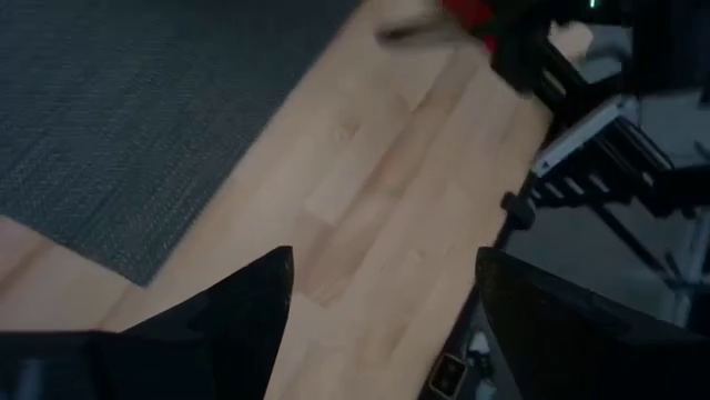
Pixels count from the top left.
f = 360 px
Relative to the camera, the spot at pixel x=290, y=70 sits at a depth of 409mm.
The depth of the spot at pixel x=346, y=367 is 400mm.
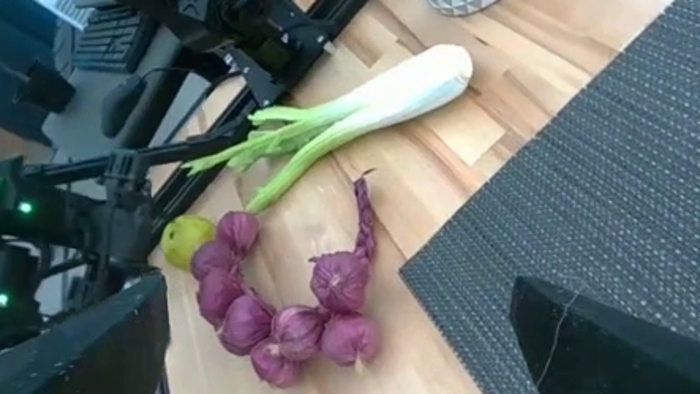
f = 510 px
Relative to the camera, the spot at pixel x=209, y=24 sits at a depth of 579mm.
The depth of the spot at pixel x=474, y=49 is 508mm.
